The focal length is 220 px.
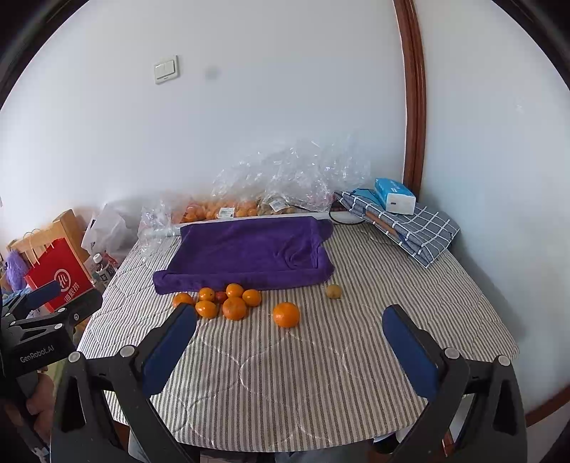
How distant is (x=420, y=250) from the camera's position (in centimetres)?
41.8

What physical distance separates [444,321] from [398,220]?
263 mm

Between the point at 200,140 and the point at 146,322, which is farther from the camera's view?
the point at 200,140

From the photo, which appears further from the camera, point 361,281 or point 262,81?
point 262,81

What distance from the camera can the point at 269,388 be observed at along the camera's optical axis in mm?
254

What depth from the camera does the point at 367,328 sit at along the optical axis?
320mm

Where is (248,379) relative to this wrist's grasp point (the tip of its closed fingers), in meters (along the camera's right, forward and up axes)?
(-0.059, 0.137, -0.160)

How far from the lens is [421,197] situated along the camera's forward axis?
2.253ft

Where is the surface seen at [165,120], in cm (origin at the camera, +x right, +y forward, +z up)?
(-40.3, 55.2, 39.9)

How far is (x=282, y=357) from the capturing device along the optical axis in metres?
0.29

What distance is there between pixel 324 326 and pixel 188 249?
1.210ft

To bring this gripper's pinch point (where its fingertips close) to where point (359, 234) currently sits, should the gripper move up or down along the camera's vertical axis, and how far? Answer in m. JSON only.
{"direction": "up", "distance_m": 0.057}

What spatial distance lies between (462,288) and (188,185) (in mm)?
840

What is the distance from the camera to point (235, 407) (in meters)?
0.23

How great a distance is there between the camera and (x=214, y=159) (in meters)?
0.64

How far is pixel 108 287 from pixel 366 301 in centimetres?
62.0

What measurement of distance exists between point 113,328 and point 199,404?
0.26 m

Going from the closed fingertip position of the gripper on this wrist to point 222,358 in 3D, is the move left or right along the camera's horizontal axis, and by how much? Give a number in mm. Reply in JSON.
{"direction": "left", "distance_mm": 104}

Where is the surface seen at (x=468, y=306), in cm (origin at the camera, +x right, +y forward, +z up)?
(35.9, 31.5, -12.8)

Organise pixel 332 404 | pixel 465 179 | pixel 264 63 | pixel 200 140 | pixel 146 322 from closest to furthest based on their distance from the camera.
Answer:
pixel 332 404
pixel 146 322
pixel 465 179
pixel 264 63
pixel 200 140

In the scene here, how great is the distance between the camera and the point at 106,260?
0.52 meters

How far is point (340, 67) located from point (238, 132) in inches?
15.34

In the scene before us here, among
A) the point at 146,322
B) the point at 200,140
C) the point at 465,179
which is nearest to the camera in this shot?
the point at 146,322

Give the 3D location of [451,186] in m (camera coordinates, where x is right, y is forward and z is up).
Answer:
(0.489, 0.512, 0.167)

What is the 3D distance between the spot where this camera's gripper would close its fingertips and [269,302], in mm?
270

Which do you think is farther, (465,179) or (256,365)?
(465,179)

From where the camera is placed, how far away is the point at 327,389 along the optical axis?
24.7 cm
